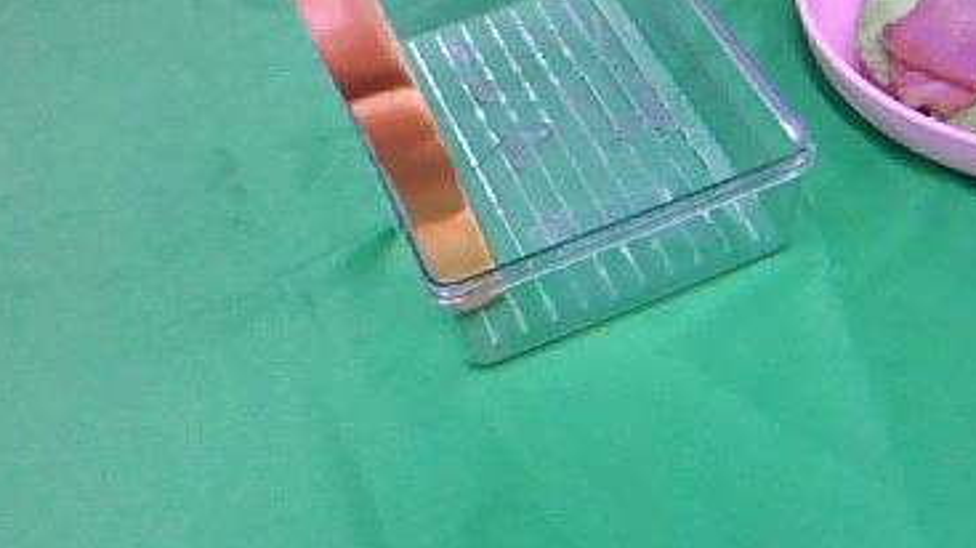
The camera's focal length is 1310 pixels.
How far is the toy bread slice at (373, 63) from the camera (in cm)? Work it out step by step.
True size ≈ 2.0 cm
Opposite edges: (336, 82), (401, 50)
Size in the image = sqrt((401 - 336)^2 + (82 - 50)^2) = 72 px
Depth = focal length * true size / size in the image = 1310 * 2.0 / 72 = 36.4 cm
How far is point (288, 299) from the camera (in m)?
0.461
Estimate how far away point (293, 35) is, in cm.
54.8
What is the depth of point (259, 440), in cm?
42.6
